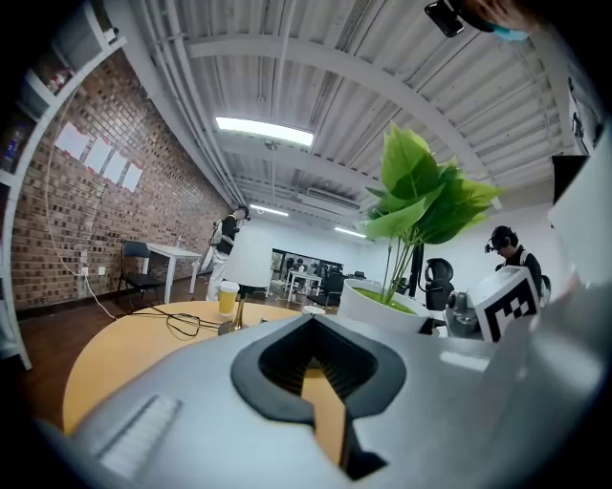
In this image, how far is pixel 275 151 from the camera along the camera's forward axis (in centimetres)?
221.3

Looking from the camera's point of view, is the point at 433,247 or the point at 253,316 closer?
the point at 253,316

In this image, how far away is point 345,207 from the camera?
11.120ft

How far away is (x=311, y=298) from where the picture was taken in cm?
255.3

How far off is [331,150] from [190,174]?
255.0cm

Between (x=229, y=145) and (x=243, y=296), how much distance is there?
8.878ft

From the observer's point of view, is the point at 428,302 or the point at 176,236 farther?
the point at 176,236

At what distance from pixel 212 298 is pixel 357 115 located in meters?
3.330

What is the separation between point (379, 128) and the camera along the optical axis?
1.509 metres

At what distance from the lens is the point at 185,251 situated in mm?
2013

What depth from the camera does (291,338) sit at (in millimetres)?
85

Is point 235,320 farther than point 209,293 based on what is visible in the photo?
No

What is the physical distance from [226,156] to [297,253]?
137.73 inches

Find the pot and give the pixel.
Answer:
[378, 305]

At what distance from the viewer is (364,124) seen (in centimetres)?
153.1

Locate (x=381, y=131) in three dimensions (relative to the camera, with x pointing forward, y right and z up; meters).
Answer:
(1.547, 0.970, 1.509)

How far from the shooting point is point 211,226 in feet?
11.458

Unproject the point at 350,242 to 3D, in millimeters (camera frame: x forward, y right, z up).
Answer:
(4854, 1425, 45)
